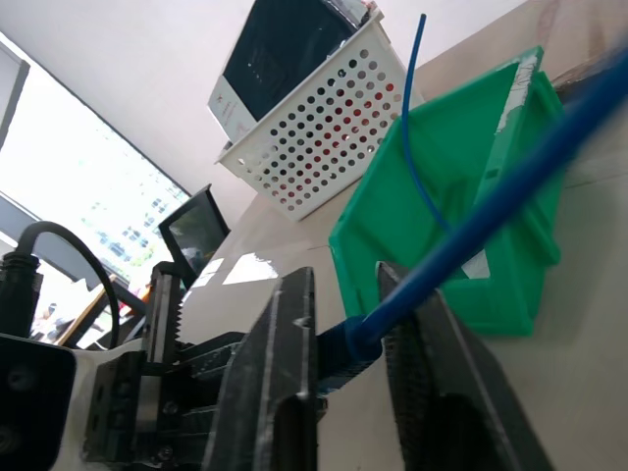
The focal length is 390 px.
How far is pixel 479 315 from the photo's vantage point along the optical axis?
19.7 centimetres

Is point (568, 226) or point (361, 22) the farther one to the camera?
point (361, 22)

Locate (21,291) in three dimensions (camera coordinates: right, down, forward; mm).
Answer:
(-108, 21, 142)

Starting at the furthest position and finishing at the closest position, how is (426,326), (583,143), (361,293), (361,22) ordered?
(361,22), (361,293), (426,326), (583,143)

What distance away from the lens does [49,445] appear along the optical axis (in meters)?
0.124

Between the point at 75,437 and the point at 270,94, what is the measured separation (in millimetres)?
431

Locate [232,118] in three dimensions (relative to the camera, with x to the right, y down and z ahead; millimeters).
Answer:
(-104, -157, 513)

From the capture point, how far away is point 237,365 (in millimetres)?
66

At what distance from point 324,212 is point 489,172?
1.062 feet

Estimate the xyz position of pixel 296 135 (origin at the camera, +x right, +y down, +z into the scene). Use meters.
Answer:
(-0.016, -0.122, 0.471)

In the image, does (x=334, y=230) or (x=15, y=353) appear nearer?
(x=15, y=353)

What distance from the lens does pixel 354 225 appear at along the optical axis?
25.6 cm

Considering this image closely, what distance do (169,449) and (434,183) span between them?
25.0 centimetres

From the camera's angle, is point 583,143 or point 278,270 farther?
point 278,270

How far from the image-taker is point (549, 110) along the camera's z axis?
221 millimetres

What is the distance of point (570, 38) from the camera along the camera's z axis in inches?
13.59

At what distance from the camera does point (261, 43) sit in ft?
1.514

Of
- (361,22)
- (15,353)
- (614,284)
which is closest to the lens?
(15,353)

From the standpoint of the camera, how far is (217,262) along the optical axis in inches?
27.24

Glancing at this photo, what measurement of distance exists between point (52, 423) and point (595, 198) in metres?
0.285

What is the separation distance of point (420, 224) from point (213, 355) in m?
0.187

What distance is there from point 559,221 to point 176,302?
0.222m

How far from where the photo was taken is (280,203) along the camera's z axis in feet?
1.715
